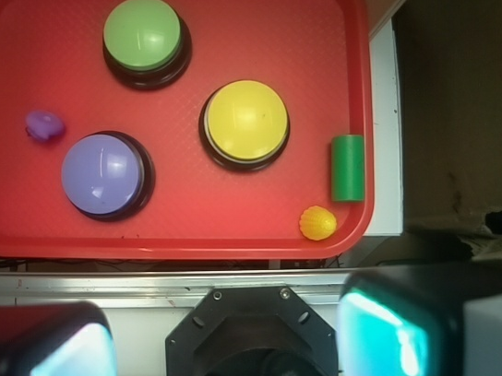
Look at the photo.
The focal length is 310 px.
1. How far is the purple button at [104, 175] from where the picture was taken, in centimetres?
27.0cm
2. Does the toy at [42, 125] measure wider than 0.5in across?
yes
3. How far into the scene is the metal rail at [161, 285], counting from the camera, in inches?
11.6in
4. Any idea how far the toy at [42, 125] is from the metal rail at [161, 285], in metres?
0.189m
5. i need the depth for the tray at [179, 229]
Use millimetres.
303mm
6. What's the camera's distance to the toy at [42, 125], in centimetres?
27.9cm
